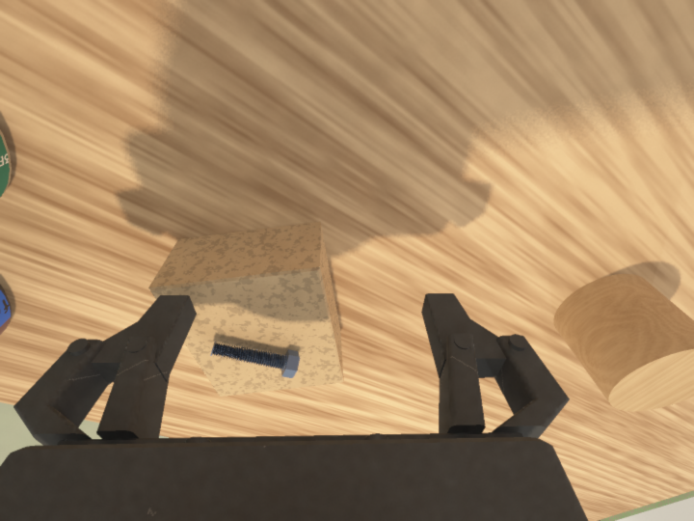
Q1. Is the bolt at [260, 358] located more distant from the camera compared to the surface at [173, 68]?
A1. yes

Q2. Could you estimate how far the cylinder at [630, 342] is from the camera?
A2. 14.1 cm

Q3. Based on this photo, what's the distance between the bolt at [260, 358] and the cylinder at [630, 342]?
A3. 15.6 cm

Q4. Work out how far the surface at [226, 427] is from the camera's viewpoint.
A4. 23.5 cm

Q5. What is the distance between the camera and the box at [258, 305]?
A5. 11.9 cm

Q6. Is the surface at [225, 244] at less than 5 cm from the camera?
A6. no

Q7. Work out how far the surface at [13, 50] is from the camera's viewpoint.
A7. 9.5 cm

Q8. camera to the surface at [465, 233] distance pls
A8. 14.3 cm

